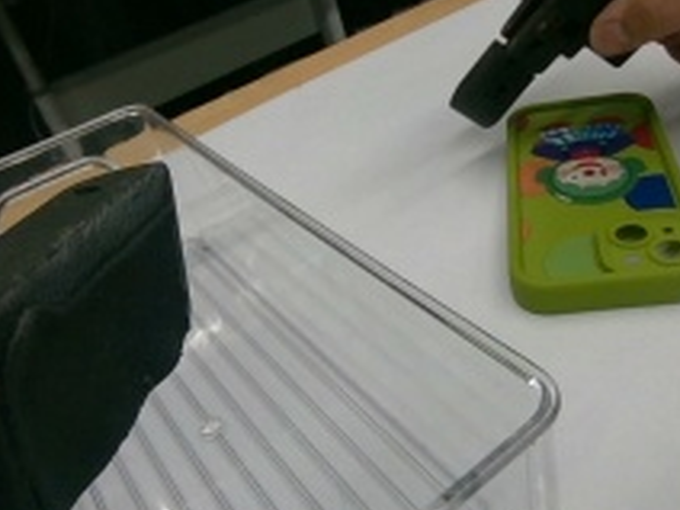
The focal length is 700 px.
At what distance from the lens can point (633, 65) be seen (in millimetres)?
398

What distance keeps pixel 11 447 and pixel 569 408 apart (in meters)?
0.182

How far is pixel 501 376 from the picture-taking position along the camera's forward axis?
0.146 metres

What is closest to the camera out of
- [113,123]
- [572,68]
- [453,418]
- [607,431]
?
[607,431]

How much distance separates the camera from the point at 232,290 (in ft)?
1.039

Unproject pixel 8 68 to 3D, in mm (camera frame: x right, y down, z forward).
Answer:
(-712, -408, 1630)

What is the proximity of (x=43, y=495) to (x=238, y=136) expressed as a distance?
0.398 meters

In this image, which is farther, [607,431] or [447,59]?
[447,59]

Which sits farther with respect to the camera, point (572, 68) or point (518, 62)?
point (572, 68)

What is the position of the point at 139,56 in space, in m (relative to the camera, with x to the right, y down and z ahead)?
(-0.480, -0.488, 1.779)

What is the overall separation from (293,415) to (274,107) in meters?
0.282

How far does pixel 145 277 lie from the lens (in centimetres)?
9.0

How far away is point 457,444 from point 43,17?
1.784m

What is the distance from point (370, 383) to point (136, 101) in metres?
1.724

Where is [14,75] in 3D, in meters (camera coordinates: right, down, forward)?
(-0.705, -0.398, 1.644)

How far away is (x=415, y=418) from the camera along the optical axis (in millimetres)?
231

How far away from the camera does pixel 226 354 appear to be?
0.284 meters

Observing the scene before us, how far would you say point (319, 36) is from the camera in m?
1.991

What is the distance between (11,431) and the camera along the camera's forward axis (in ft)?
0.226

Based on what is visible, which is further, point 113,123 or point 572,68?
point 572,68

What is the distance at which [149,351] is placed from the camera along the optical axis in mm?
90

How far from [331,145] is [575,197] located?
0.168 meters

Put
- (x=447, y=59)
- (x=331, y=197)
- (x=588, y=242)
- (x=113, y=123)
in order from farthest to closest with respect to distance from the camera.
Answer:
(x=447, y=59) > (x=331, y=197) > (x=113, y=123) > (x=588, y=242)
